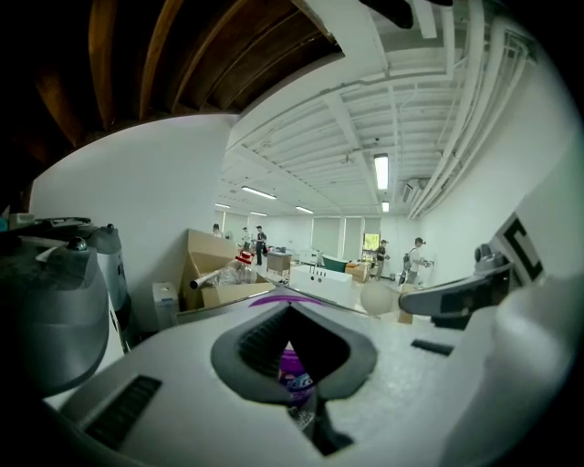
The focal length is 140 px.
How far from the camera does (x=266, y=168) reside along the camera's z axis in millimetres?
2520

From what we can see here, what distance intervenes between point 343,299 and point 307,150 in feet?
9.917

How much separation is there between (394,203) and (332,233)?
2.313 meters

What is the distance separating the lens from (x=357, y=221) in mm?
4593

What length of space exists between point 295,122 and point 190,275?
6.570ft

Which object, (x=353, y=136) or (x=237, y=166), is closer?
(x=353, y=136)

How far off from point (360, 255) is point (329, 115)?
4350mm

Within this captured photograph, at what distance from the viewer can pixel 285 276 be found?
168.80 inches

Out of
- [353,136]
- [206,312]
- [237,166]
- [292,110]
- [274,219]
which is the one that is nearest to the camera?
[206,312]

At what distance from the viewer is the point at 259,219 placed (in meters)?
5.150

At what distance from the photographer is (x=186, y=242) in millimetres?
1102

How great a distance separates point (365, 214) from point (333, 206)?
120.1 cm

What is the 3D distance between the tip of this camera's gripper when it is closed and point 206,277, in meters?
0.721

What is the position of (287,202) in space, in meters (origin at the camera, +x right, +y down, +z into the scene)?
(-0.076, -1.107, 4.896)

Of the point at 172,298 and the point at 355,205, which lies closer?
the point at 172,298

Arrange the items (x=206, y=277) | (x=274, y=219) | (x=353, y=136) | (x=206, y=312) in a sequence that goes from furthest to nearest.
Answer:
(x=274, y=219) > (x=353, y=136) > (x=206, y=277) > (x=206, y=312)

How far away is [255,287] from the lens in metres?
0.833

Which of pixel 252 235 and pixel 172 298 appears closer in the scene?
pixel 172 298

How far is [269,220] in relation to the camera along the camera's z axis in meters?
5.128

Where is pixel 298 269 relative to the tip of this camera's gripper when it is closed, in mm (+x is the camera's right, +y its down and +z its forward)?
(216, 866, 3309)

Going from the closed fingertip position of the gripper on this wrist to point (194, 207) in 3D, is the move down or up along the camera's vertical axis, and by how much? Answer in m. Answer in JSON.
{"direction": "up", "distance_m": 0.301}

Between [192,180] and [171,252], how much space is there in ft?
2.255

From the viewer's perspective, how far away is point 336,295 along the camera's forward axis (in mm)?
2758

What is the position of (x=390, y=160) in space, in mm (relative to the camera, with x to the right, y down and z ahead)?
(1628, -1198, 1791)

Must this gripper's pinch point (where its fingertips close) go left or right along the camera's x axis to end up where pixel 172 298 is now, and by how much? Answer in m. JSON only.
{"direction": "left", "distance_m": 0.740}

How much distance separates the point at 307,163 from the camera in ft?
8.214

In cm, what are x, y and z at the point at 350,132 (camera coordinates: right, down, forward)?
(69.9, -116.2, 129.8)
